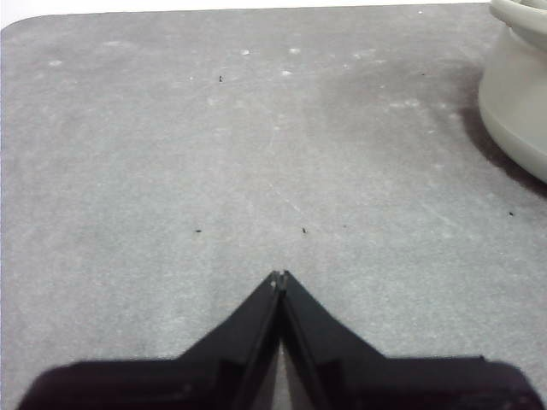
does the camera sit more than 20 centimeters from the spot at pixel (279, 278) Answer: No
